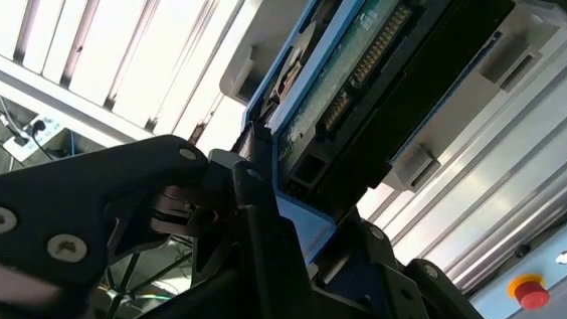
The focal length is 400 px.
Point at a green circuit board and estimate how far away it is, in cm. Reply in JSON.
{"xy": [345, 61], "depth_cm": 12.3}
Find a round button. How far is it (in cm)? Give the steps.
Location: (531, 294)
Endpoints: (521, 305), (541, 285)
Apparent size = sqrt((541 - 521)^2 + (305 - 285)^2) = 28 px
Physical size ≈ 2.8 cm
Distance = focal length * physical size / apparent size = 400 * 2.8 / 28 = 40.0 cm
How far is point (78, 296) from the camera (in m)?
0.07
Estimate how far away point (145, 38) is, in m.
0.33
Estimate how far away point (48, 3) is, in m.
0.31
